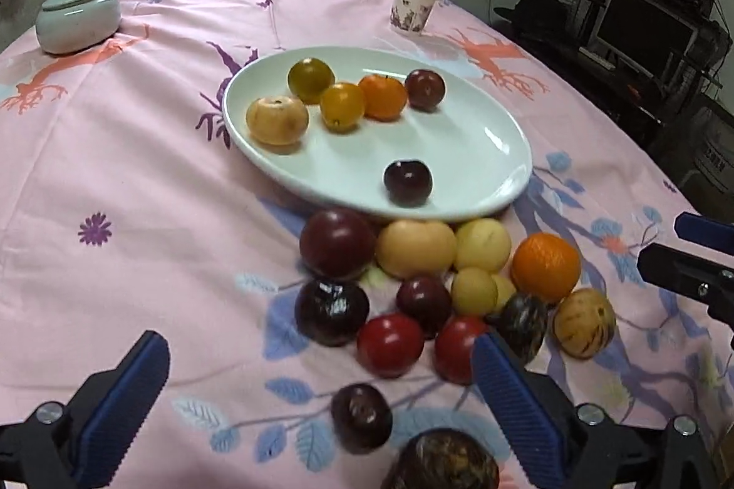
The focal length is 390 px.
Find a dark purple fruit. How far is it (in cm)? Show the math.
Location: (330, 312)
Edge pixels: (295, 312), (368, 315)
Apparent size = √((368 - 295)² + (315 - 312)²) = 73 px
Physical size ≈ 3.5 cm
Depth = focal length × physical size / apparent size = 390 × 3.5 / 73 = 18.7 cm
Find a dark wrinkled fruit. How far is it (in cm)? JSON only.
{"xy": [442, 481], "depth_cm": 12.3}
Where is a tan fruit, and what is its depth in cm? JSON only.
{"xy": [411, 249], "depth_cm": 20.0}
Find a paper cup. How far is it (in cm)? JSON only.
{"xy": [414, 4], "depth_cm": 49.3}
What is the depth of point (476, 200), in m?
0.268
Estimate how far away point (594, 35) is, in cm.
118.1
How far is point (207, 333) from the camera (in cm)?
18.5
